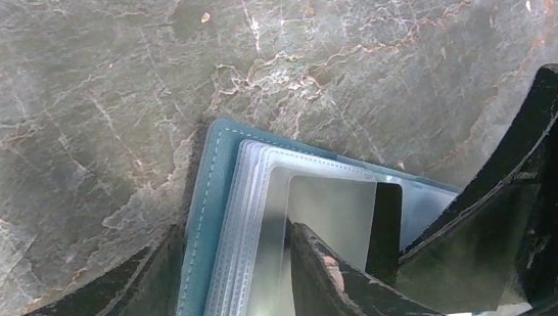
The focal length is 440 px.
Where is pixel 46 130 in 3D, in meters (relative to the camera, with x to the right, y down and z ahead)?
(-0.070, -0.008, 0.126)

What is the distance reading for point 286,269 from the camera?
0.16 meters

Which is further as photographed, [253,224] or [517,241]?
[517,241]

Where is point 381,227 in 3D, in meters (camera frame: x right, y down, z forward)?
(0.039, 0.027, 0.175)

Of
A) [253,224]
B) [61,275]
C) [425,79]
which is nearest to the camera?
[61,275]

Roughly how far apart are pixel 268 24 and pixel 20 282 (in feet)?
0.40

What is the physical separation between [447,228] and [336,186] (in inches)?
1.78

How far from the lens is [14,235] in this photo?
12.2 centimetres

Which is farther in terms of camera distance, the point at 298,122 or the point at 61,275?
the point at 298,122

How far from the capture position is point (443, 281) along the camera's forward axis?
179 millimetres

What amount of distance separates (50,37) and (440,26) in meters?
0.17

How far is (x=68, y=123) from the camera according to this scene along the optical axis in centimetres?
13.0

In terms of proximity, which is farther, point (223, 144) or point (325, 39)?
point (325, 39)

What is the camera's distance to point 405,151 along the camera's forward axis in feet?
0.68

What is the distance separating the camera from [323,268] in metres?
0.10

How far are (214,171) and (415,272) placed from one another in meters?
0.09

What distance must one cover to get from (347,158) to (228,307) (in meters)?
0.08

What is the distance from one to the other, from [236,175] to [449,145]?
121mm

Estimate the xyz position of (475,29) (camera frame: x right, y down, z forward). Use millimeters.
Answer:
(96, -63, 229)

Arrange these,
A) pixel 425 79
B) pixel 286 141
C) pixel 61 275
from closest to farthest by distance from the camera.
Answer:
pixel 61 275
pixel 286 141
pixel 425 79

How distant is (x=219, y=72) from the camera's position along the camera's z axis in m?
0.16

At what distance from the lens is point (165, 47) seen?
145 mm

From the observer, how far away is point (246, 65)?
0.16m
